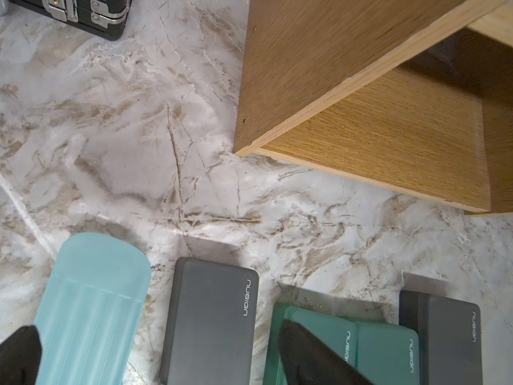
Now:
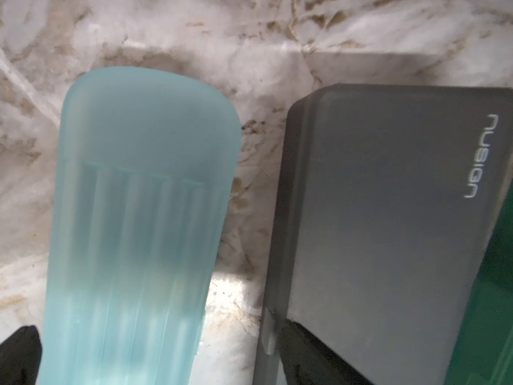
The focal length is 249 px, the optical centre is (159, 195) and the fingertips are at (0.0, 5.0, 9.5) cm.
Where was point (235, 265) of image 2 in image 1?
[143, 350]
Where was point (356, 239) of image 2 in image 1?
[201, 333]
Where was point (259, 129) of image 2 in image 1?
[161, 269]
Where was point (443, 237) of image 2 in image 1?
[237, 334]
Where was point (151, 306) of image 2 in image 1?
[91, 371]
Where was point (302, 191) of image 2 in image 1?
[177, 306]
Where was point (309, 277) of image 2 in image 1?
[179, 355]
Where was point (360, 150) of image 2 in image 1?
[201, 288]
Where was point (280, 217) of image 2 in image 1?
[169, 319]
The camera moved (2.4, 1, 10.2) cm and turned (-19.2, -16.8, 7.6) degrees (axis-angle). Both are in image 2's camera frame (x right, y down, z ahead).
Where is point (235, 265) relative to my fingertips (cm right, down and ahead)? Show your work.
Same point in image 1: (143, 350)
Lens distortion: small, but non-square pixels can throw off triangulation
Depth by eye ≈ 12.7 cm
Right of the camera ≈ 3.9 cm
Down from the camera ≈ 3.4 cm
Offset = (right, down, depth) - fingertips = (3.9, 3.4, 12.7) - (0.0, 5.0, 9.5) = (3.9, -1.6, 3.2) cm
Is that point where the fingertips would close? no
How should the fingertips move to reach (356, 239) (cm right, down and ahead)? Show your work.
Same point in image 1: (201, 333)
Lens distortion: small
Corrected for the turn = (201, 333) rotated by (19.2, 16.8, -7.6) degrees = (286, 235)
Parallax in x = 286 - 356 = -70 px
Pixels from centre = 286 - 159 = 127 px
Depth = (focal length * move right - pixels from centre * move ahead) / parallax = (249 * 2.4 - 127 * 10.2) / (-70) = (597.6 - 1295.4) / (-70) = -697.8 / (-70) = 10.0 cm
Right of the camera = (x - centre x) * depth / focal length = (356 - 159) * 10.0 / 249 = 7.9 cm
Down from the camera = (y - centre y) * depth / focal length = (239 - 195) * 10.0 / 249 = 1.8 cm
Offset = (right, down, depth) - fingertips = (7.9, 1.8, 10.0) - (0.0, 5.0, 9.5) = (7.9, -3.2, 0.5) cm
Is that point where the fingertips would close? no
